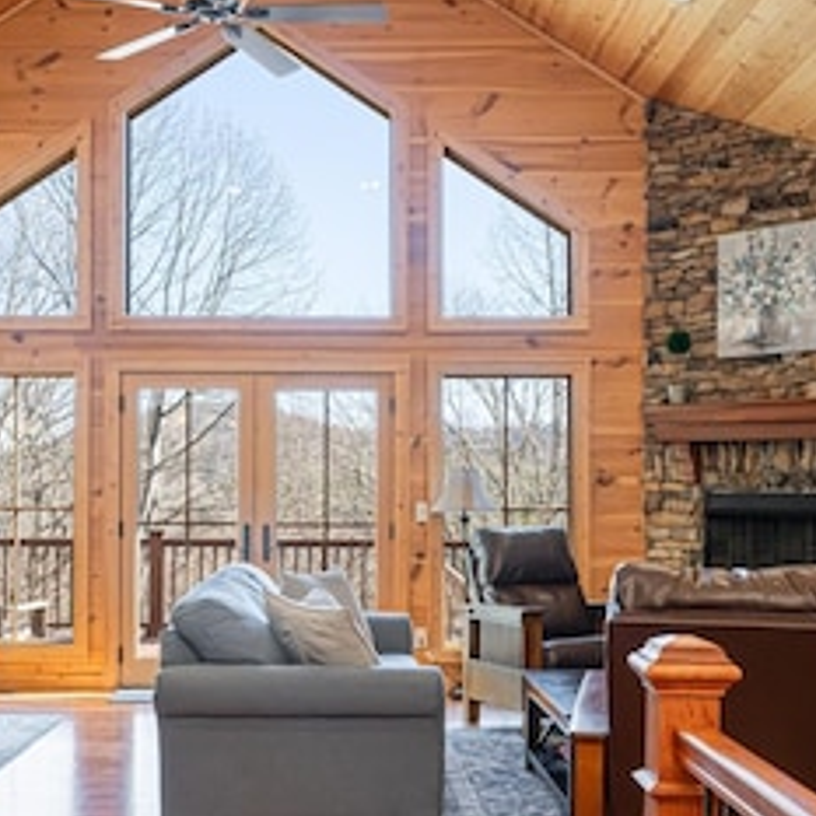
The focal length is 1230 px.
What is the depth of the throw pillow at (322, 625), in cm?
416.0
